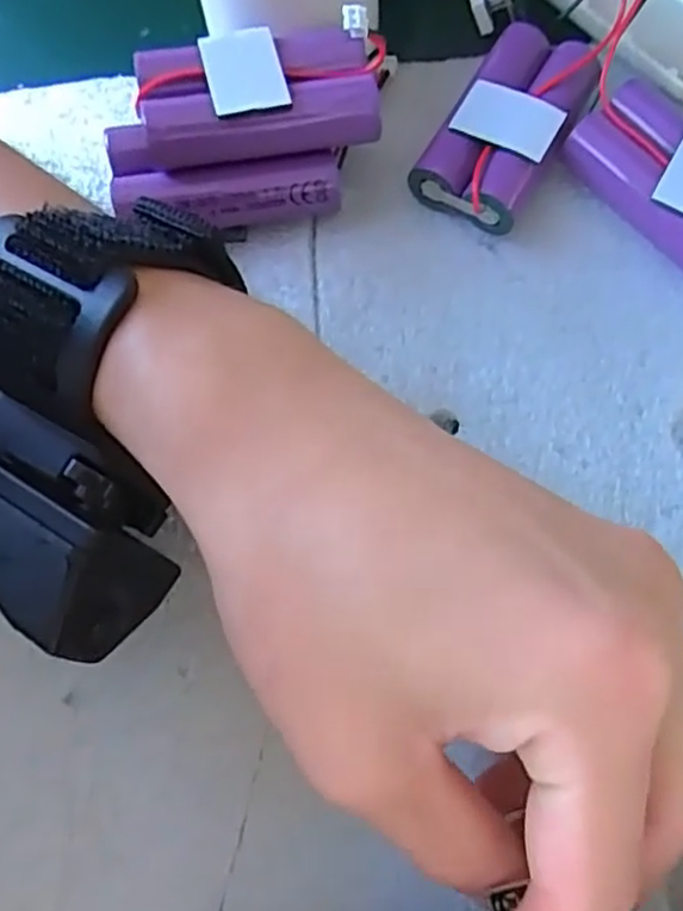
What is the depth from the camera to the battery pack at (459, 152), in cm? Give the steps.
Edges: (572, 40), (463, 215)
Real span parallel to the image plane: about 6.5 cm
Span in the image = sqrt((572 - 463)^2 + (215 - 40)^2) = 206 px
Focal length: about 750 px
Depth = focal length * real span / span in the image = 750 * 6.5 / 206 = 23.7 cm
